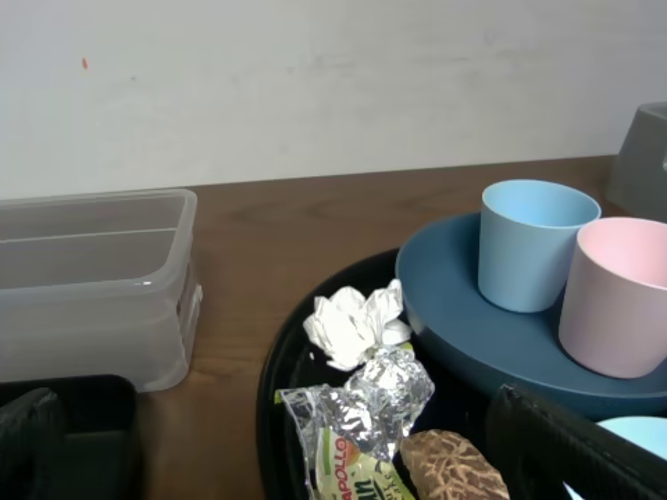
Prompt: If you set aside whichever of the pink cup at <642, 284> and the pale blue cup at <538, 210> is farther from the camera, is the pink cup at <642, 284> what remains?
Response: yes

Prompt: Pushing the pink cup at <642, 284> from its left side in the image, would it travel toward the middle or the edge of the photo?
Response: the edge

Prompt: Pulling the pink cup at <642, 284> to centre it in the picture: is the trailing edge its right or left side?
Response: right

